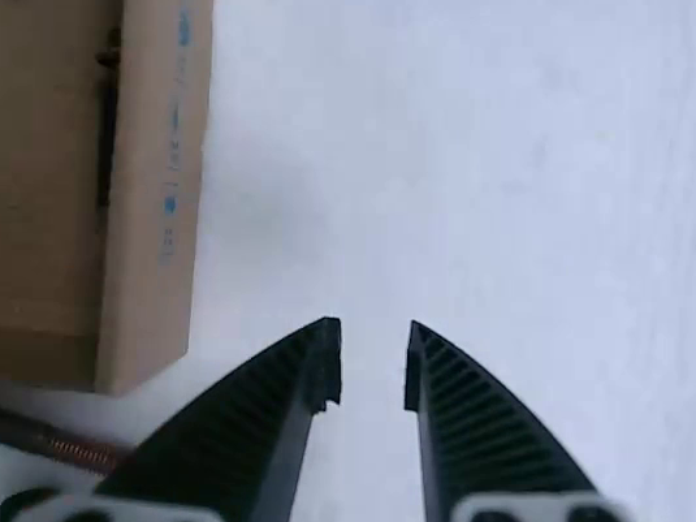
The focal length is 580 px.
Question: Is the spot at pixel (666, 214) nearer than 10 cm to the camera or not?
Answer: No.

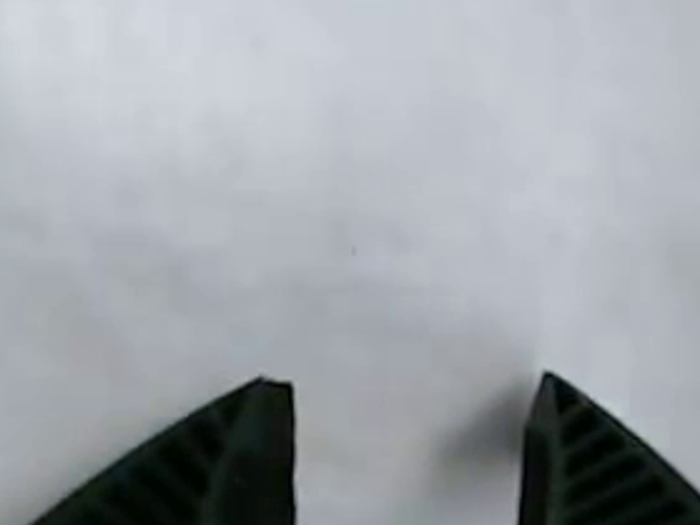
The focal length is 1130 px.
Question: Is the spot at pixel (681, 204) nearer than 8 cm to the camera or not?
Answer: No.

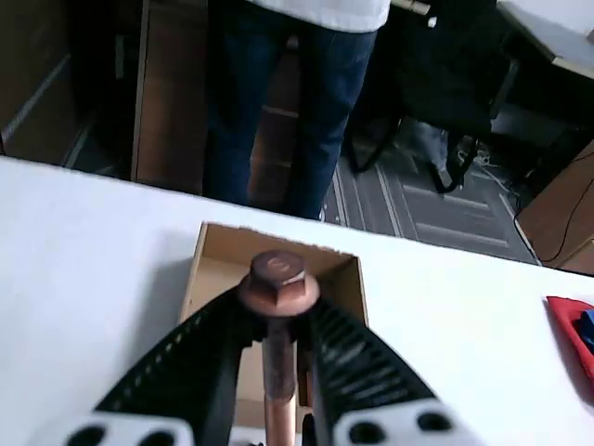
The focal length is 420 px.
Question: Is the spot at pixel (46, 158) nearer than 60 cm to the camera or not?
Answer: No.

